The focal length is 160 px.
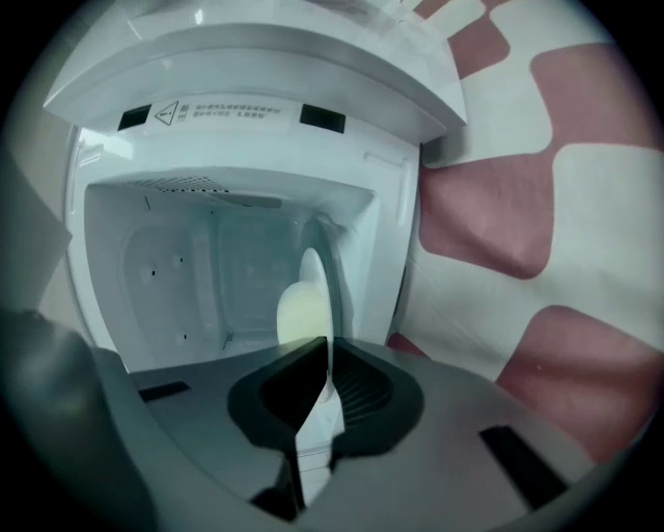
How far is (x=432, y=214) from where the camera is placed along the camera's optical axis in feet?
0.32

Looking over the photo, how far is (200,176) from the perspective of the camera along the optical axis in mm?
64

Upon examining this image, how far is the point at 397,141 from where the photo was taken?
7.6 cm

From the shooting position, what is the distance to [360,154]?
0.07 metres

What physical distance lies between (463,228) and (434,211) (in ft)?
0.08

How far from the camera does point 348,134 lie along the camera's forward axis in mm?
67

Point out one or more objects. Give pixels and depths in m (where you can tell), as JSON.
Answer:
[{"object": "microwave", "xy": [206, 260], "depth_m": 0.242}, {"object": "plate", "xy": [308, 295]}]

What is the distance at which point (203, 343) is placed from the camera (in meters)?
0.21

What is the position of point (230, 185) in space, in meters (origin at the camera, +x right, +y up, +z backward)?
(-0.072, 0.054, -0.092)

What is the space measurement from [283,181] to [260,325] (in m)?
0.35

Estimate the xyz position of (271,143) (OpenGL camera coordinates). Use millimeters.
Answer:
(-27, 52, -57)

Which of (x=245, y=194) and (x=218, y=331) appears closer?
(x=245, y=194)

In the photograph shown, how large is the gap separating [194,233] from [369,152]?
274mm

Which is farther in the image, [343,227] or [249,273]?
[249,273]

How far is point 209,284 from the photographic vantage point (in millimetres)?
250

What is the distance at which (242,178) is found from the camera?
75mm

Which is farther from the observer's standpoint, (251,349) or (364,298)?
(251,349)

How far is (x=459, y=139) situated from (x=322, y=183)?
0.319ft
